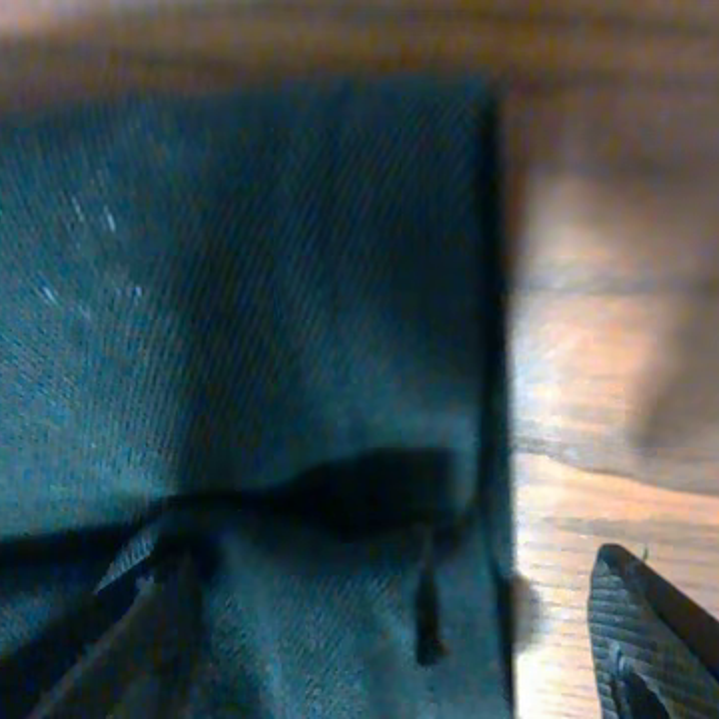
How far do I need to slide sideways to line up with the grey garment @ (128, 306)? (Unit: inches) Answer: 1.6 inches left
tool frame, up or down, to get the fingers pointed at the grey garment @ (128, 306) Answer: up
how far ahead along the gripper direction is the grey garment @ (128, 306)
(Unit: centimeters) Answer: about 2.2 centimeters
